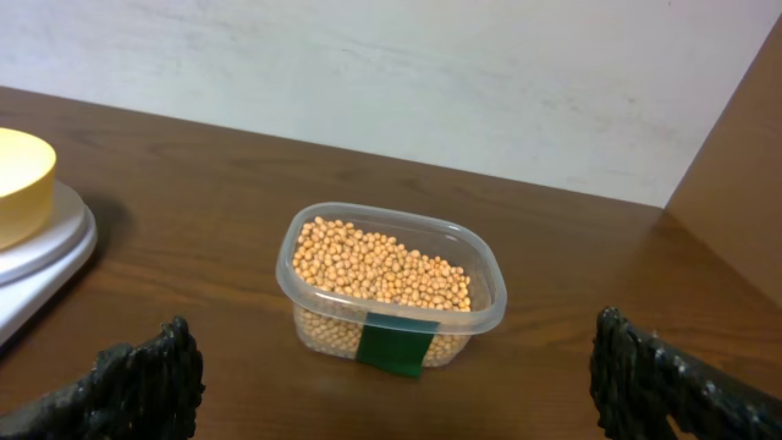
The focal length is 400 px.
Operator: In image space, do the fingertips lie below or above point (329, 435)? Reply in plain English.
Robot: In the camera image, the fingertips are above point (329, 435).
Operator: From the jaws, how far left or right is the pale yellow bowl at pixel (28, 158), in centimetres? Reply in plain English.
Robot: The side-to-side move that centers the gripper on the pale yellow bowl at pixel (28, 158) is 25.9 cm to the left.
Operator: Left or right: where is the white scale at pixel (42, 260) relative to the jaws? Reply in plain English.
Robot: Relative to my fingers, the white scale at pixel (42, 260) is on my left.
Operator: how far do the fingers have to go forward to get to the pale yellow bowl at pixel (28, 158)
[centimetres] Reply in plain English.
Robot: The pale yellow bowl at pixel (28, 158) lies ahead of the gripper tips, along the gripper axis, by 20.1 cm.
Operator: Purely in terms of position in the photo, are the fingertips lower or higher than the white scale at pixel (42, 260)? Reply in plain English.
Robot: In the photo, the fingertips appear lower than the white scale at pixel (42, 260).
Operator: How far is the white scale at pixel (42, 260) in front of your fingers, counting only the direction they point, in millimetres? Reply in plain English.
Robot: The remaining forward travel before the fingers are even with the white scale at pixel (42, 260) is 155 mm.
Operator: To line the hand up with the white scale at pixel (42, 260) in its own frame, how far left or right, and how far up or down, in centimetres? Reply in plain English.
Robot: The alignment correction needed for the white scale at pixel (42, 260) in the gripper's frame is 23.4 cm to the left and 6.5 cm down.
